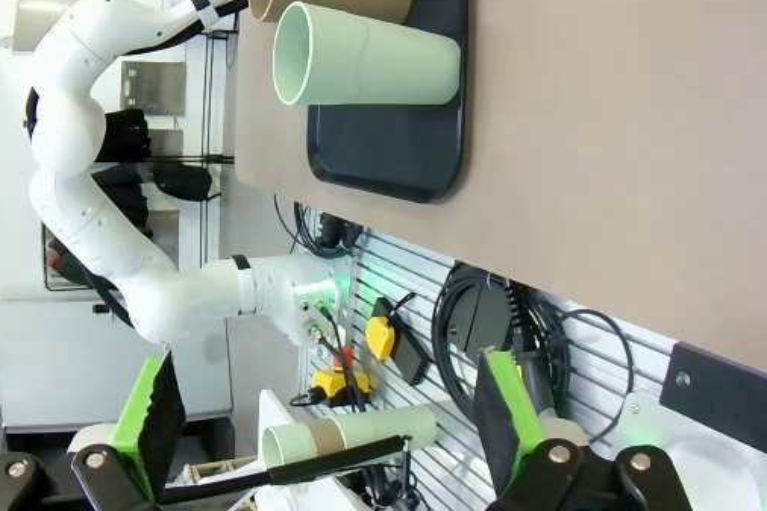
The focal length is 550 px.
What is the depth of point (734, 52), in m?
0.247
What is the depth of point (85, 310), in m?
4.017
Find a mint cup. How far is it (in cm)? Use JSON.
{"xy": [335, 58], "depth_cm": 41.9}
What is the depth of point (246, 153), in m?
1.093
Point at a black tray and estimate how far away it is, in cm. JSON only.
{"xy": [399, 150], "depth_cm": 58.9}
